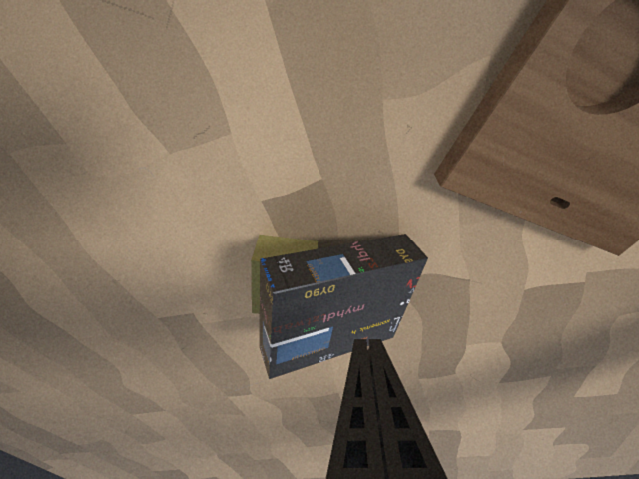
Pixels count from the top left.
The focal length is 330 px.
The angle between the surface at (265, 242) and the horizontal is 90°.
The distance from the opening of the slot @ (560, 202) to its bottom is 0.2 in.
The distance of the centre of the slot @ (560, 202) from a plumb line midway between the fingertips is 3.7 in.
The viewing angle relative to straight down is 39°.
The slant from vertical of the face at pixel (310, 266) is 0°.
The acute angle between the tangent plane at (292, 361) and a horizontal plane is 25°.
